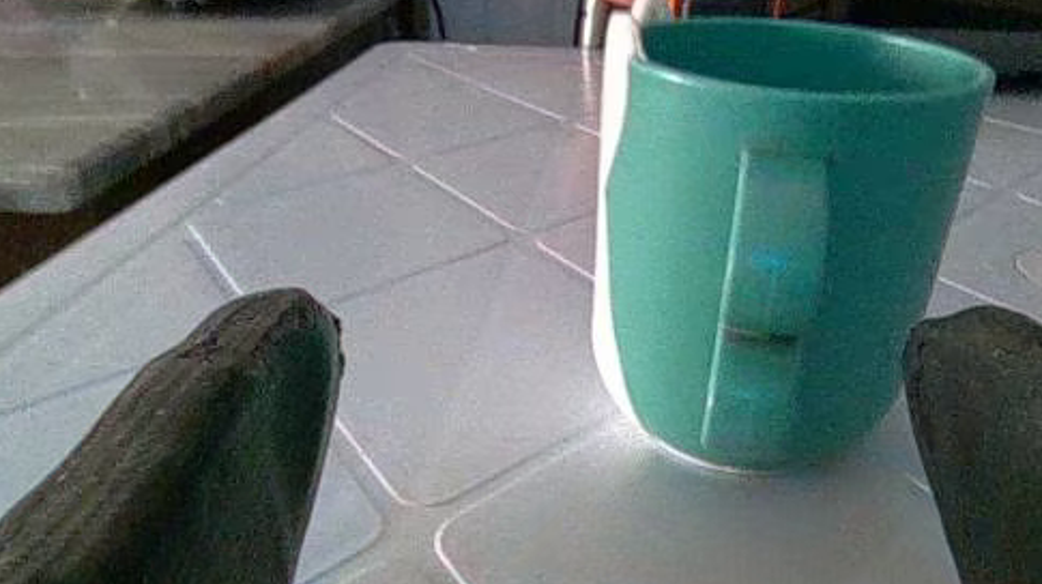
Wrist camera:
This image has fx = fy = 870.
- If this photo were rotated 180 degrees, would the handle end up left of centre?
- Yes
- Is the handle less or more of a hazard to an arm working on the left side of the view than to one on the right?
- Less
